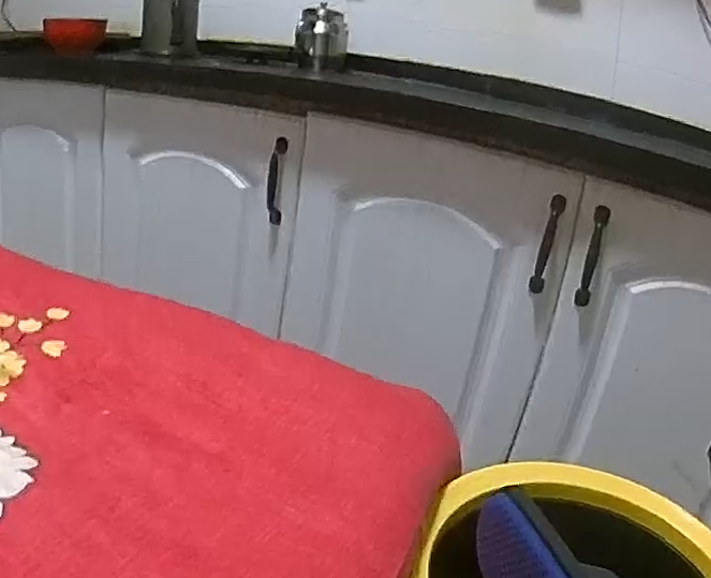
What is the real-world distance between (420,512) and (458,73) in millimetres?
1162

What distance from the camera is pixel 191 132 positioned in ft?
3.25

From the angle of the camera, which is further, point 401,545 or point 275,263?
point 275,263

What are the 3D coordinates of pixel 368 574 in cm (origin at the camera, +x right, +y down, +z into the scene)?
(1.1, 13.4, 29.4)

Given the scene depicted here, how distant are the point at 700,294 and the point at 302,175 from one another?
1.858 ft

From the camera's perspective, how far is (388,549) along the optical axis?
31.5cm

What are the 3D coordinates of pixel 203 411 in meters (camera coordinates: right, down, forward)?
(-0.091, 0.074, 0.385)

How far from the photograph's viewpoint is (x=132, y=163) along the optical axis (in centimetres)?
105.9

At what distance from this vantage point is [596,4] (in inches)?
46.88

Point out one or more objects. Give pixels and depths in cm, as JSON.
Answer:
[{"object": "red flowered cloth", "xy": [147, 447], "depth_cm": 33.8}]

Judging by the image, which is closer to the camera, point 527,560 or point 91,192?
point 527,560

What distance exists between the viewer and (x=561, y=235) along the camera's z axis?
80.6cm

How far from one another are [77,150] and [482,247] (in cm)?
73.3

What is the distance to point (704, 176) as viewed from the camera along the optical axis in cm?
69.6

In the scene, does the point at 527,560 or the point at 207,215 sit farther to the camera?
the point at 207,215

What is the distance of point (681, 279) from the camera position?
0.75m

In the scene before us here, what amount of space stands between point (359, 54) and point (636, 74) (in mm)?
610

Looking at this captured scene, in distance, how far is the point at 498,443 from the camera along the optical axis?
0.91 metres
